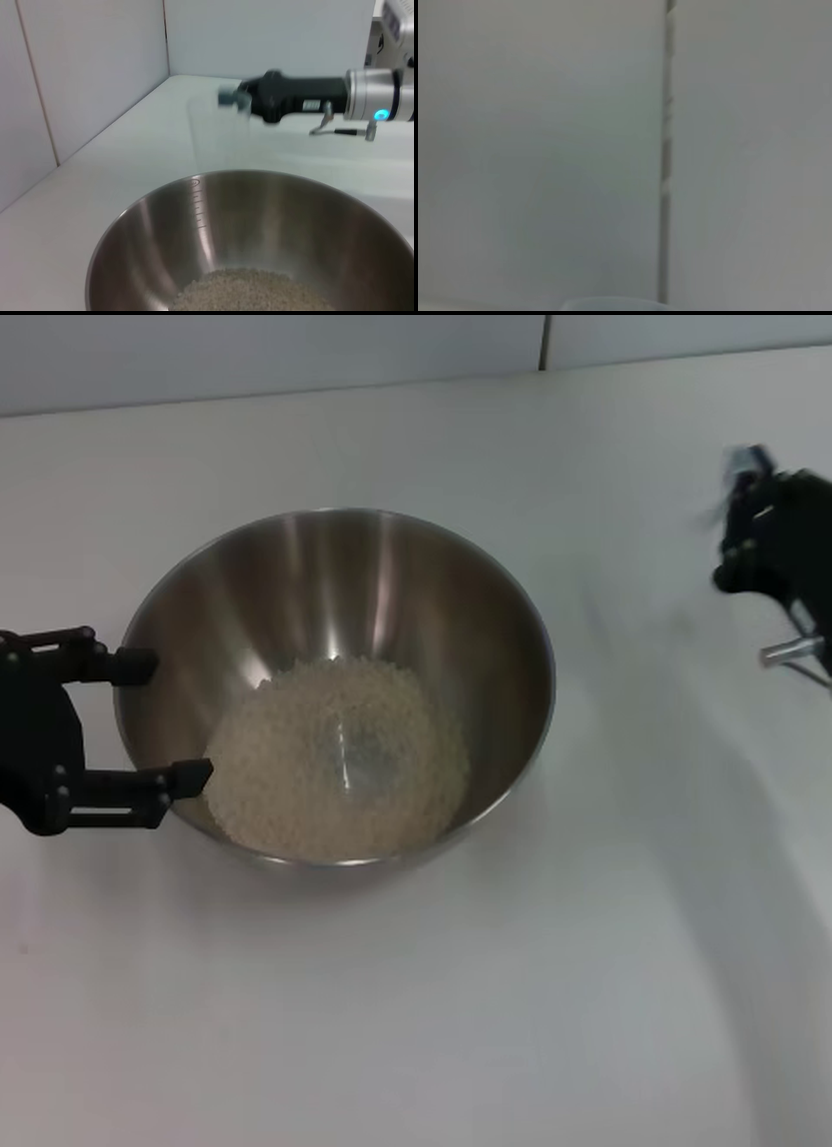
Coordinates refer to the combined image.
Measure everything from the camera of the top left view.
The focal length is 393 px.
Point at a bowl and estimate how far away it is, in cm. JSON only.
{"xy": [162, 219], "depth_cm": 34.4}
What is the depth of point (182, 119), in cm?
67.0
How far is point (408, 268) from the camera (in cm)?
27.5
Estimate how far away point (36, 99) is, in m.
0.501
